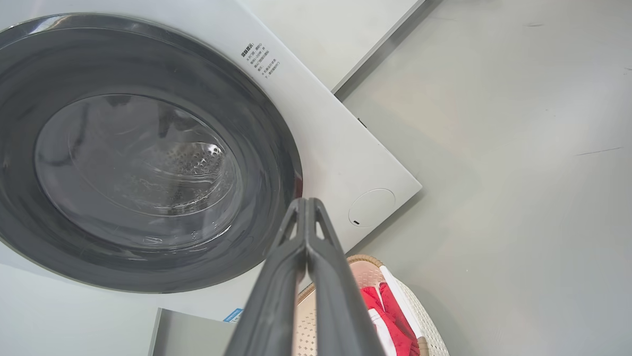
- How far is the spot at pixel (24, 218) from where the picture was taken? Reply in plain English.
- Maybe 38.8 cm.
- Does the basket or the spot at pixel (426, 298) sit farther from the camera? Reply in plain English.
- The spot at pixel (426, 298) is the farther one.
